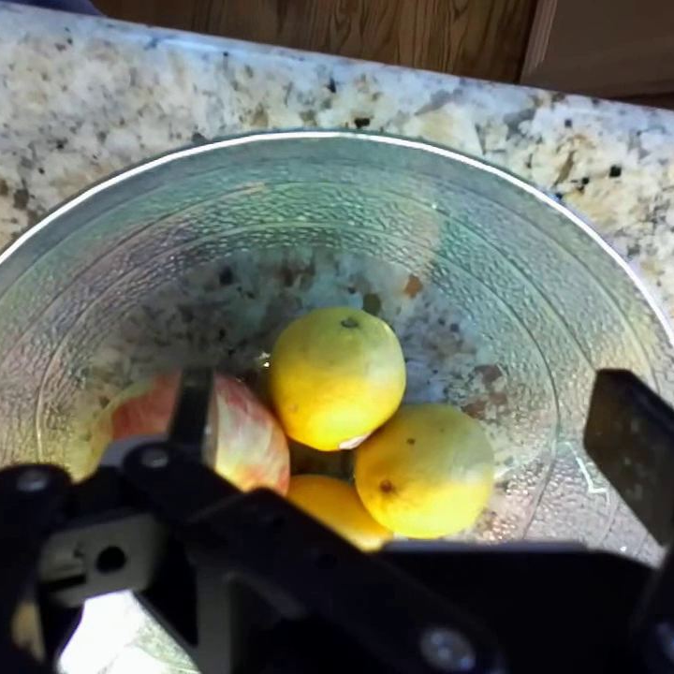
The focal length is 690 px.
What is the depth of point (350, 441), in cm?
28.7
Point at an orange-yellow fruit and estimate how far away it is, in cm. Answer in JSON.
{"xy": [321, 494], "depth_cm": 31.1}
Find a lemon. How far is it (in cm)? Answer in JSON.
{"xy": [337, 366], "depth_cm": 27.1}
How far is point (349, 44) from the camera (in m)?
1.212
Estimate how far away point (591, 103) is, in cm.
31.3
